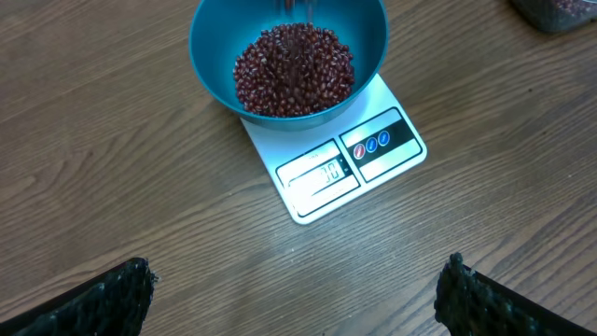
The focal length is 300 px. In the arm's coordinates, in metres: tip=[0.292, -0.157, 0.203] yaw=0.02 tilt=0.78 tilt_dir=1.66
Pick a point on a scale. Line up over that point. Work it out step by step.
Scale: at (374, 148)
Spot straight below the gripper: (312, 271)
Error right in the image ~ 0.064 m
Error up in the image ~ 0.117 m
Image right, in the arm's axes = (cos(yaw), sin(yaw)) = (cos(0.02), sin(0.02)) = (1.000, 0.020)
Image up, in the arm's axes = (-sin(yaw), cos(yaw)) = (-0.020, 1.000)
Move = error right * image right + error up * image up = 0.064 * (1.000, 0.020) + 0.117 * (-0.020, 1.000) = (0.062, 0.118) m
Goal = tip + move = (0.292, -0.157) + (0.062, 0.118) = (0.354, -0.039) m
Distance to move = sqrt(0.062**2 + 0.118**2) = 0.133 m
Lined up before the move (within 0.02 m)? 0.133 >= 0.02, so no
